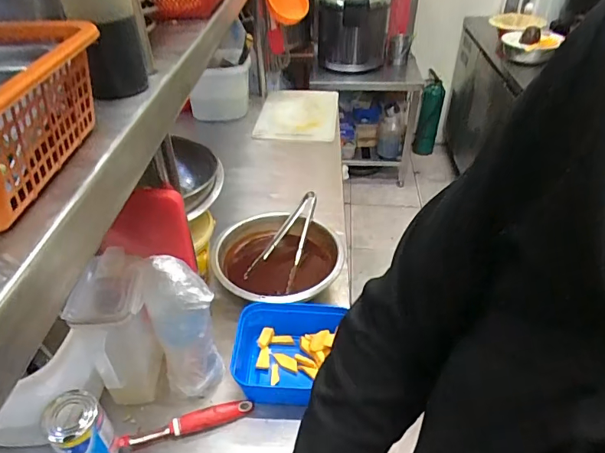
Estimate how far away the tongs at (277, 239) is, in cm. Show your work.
Edges: (314, 192), (243, 279)
Actual size ≈ 22.9 cm
Size in pixels = √((314 − 243)² + (279 − 192)²) = 112 px
Focal length ≈ 440 px
Distance from the camera = focal length × actual size ÷ size in pixels = 440 × 22.9 ÷ 112 = 90.0 cm
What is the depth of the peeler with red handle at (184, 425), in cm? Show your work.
Edges: (116, 445), (254, 405)
Actual size ≈ 21.4 cm
Size in pixels = √((254 − 116)² + (445 − 405)²) = 144 px
Distance from the camera = focal length × actual size ÷ size in pixels = 440 × 21.4 ÷ 144 = 65.4 cm
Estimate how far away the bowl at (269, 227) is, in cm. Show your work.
Edges: (211, 257), (345, 257)
Actual size ≈ 26.6 cm
Size in pixels = 345 − 211 = 134 px
Distance from the camera = focal length × actual size ÷ size in pixels = 440 × 26.6 ÷ 134 = 87.3 cm
